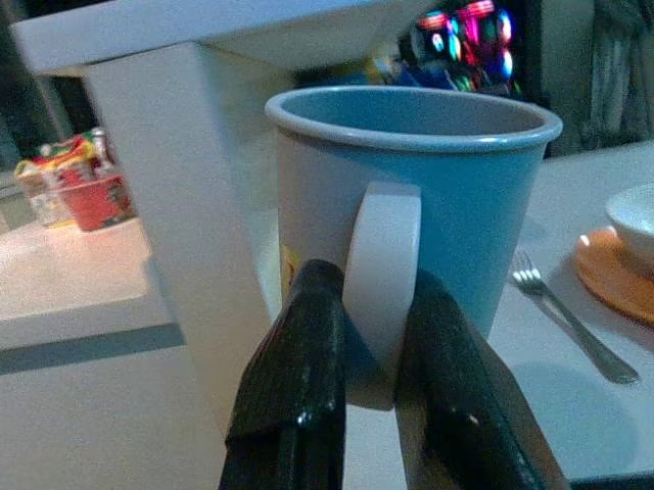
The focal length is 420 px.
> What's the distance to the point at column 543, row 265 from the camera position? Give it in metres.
approx. 0.451 m
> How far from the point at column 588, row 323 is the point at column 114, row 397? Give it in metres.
approx. 0.492 m
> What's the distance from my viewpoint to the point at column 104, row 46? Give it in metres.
approx. 0.321 m
